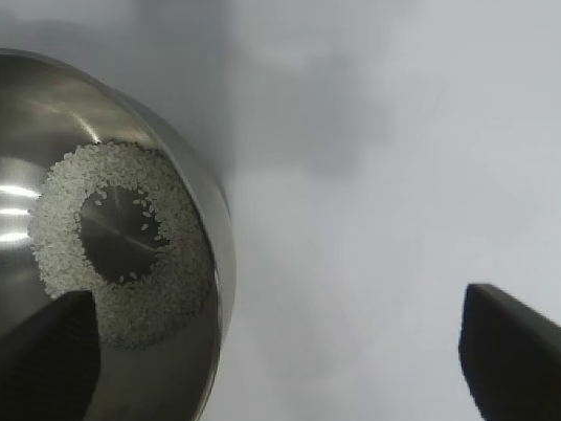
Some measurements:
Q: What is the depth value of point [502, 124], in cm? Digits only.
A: 26.7
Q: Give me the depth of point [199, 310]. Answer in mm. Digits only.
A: 304
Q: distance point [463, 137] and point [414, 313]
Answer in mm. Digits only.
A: 95
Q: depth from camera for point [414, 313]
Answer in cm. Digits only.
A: 28.8
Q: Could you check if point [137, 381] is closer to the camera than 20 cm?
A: No.
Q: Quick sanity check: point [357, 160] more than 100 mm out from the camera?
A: Yes.
